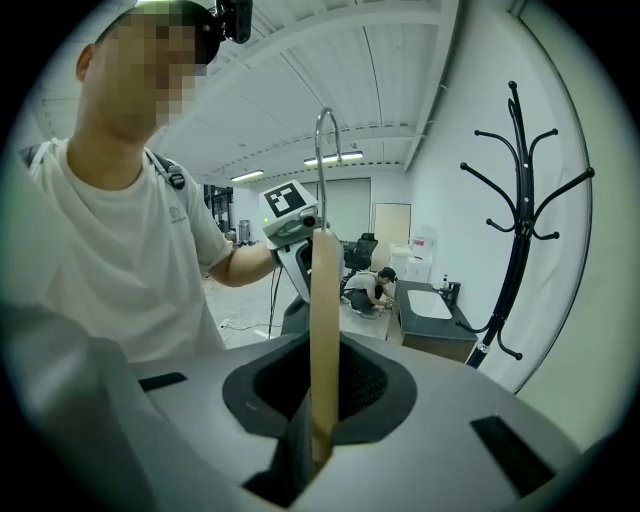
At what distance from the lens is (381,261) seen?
148.73 inches

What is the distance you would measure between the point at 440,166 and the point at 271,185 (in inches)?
200.65

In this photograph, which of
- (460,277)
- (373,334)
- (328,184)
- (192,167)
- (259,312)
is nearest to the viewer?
(460,277)

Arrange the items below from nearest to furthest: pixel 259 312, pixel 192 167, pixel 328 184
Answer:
pixel 259 312
pixel 192 167
pixel 328 184

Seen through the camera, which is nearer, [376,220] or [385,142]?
[385,142]

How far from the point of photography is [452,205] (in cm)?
112.8

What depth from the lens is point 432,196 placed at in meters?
1.72

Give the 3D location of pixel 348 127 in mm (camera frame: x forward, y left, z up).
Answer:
(2019, -450, 2059)

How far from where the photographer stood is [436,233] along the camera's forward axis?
5.142 feet

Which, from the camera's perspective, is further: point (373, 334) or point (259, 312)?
point (259, 312)

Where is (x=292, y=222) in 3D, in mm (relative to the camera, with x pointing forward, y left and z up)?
(234, 45, 50)

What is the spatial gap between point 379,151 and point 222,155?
137.90 inches

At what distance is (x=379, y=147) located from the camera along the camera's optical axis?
265.3cm

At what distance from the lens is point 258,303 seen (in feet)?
7.63

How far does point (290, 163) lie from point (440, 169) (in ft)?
11.80

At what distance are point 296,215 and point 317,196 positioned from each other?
4.82 meters

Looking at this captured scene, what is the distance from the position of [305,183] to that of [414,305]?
4866mm

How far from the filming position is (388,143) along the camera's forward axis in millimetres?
2418

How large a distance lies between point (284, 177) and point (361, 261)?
3933 millimetres

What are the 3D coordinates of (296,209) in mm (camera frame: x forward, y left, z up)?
(228, 38, 69)

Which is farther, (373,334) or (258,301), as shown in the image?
(258,301)

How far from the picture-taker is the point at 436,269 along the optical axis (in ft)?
4.80

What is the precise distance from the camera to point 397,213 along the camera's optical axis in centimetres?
347.2
